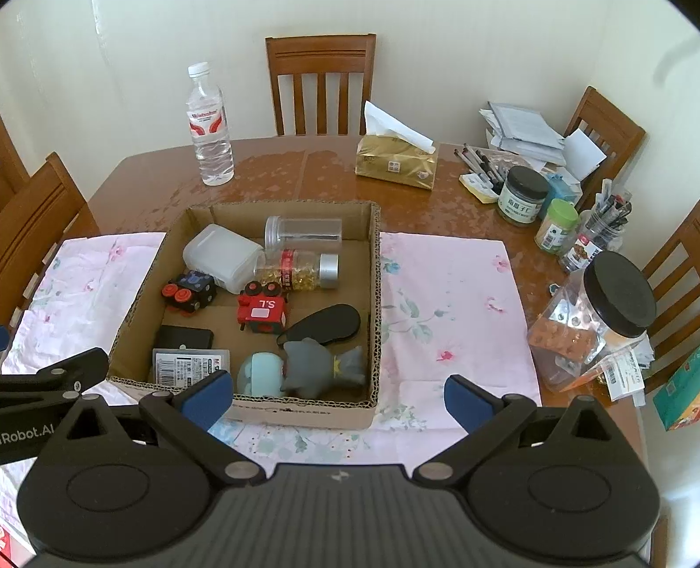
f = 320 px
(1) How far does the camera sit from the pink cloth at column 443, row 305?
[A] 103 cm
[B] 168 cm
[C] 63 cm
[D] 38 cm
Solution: D
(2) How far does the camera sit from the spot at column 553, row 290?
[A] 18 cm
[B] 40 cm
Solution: B
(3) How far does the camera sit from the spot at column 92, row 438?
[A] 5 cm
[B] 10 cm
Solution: A
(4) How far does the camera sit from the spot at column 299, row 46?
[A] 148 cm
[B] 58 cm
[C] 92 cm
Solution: C
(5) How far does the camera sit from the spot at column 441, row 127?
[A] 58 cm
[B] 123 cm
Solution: B
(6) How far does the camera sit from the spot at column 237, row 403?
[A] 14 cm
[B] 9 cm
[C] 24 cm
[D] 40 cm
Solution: C
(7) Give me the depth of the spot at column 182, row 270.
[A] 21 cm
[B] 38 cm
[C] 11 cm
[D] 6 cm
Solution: B
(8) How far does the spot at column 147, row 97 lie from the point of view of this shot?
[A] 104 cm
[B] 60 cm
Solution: A
